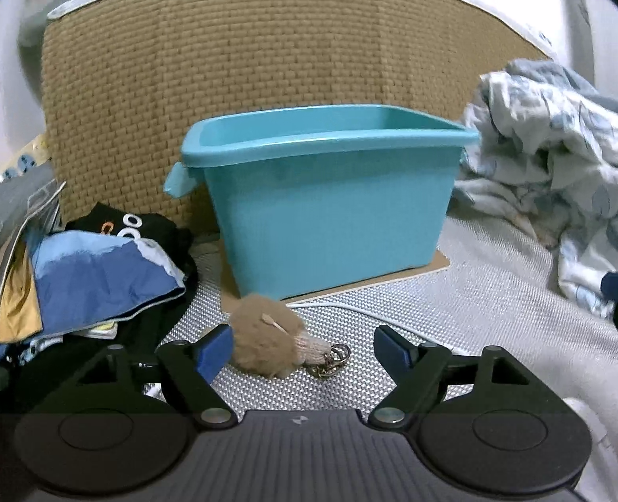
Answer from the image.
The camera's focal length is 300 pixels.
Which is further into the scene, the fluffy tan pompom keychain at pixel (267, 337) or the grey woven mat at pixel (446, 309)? The grey woven mat
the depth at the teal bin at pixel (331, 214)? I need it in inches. 9.3in
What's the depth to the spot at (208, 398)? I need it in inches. 2.5in
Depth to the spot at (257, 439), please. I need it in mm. 48mm
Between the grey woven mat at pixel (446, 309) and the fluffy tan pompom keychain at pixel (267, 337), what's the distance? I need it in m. 0.173m
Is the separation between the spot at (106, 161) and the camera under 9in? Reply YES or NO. NO
